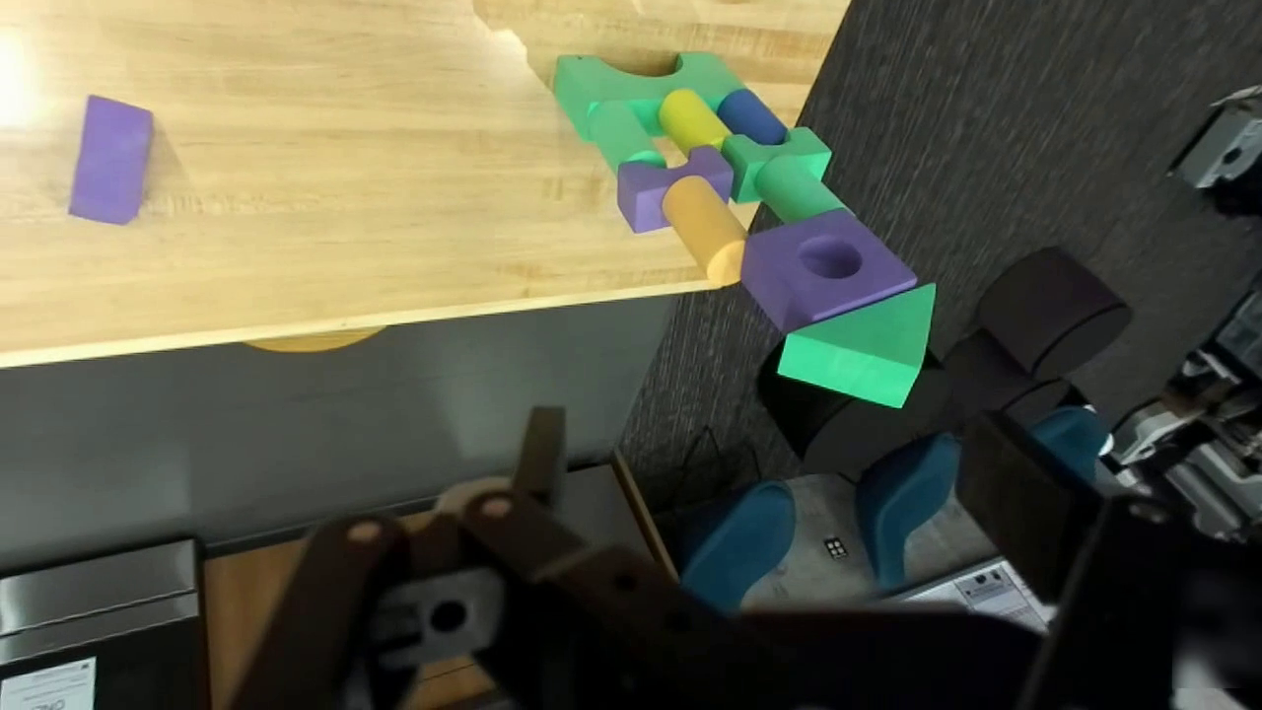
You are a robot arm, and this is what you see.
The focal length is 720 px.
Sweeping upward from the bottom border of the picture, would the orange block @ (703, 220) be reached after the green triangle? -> yes
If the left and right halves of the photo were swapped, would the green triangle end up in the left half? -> yes
